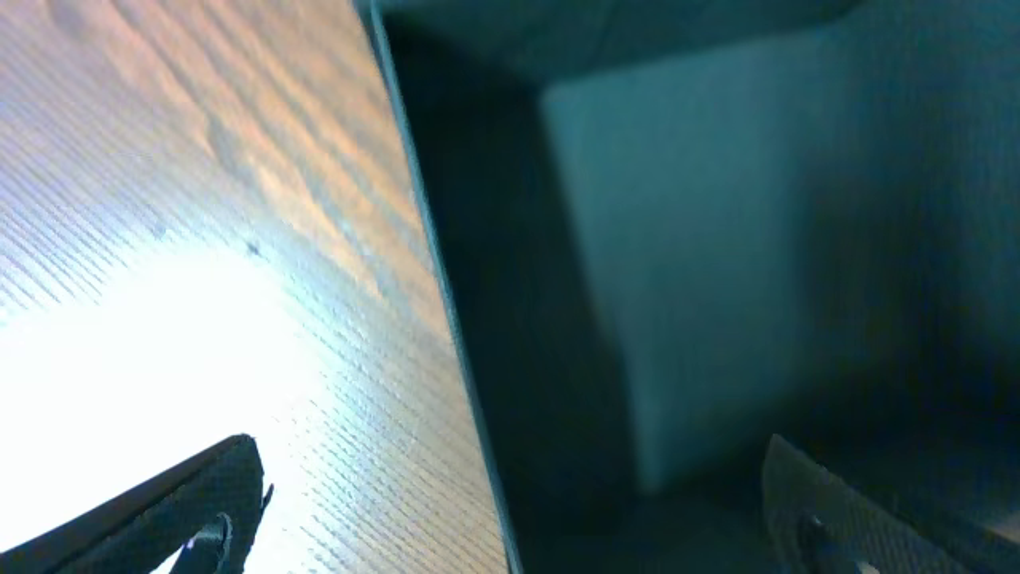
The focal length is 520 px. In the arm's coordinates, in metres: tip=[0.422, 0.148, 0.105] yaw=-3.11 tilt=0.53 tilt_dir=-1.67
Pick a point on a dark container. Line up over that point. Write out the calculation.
Dark container: at (717, 169)
Spot straight below the gripper: (484, 398)
Offset right in the image: about 0.097 m
Offset up in the image: about 0.096 m
Image right, in the arm's axes = (cos(yaw), sin(yaw)) = (cos(-3.11), sin(-3.11)) = (-1.000, -0.032)
Image up, in the arm's axes = (-sin(yaw), cos(yaw)) = (0.032, -1.000)
Move = offset right * image right + offset up * image up = 0.097 * (-1.000, -0.032) + 0.096 * (0.032, -1.000) = (-0.094, -0.099) m
New position = tip + move = (0.422, 0.148) + (-0.094, -0.099) = (0.328, 0.049) m
Distance to move = sqrt((-0.094)^2 + (-0.099)^2) = 0.137 m
Already lined up (within 0.02 m)? 0.137 >= 0.02, so no
